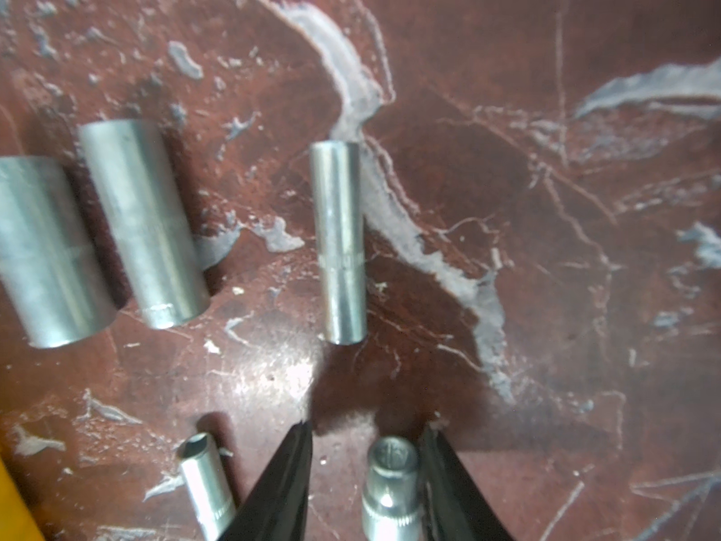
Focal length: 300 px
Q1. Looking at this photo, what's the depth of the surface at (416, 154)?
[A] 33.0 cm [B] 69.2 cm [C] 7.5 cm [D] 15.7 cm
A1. [C]

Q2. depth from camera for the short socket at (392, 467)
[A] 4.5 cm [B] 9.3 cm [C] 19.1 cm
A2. [B]

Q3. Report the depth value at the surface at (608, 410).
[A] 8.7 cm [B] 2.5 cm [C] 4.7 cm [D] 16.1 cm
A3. [A]

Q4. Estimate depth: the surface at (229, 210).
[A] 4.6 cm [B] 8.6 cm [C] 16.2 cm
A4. [B]

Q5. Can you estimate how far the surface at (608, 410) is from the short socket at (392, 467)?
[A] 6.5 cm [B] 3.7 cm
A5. [A]

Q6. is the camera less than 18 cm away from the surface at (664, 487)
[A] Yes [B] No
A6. [A]

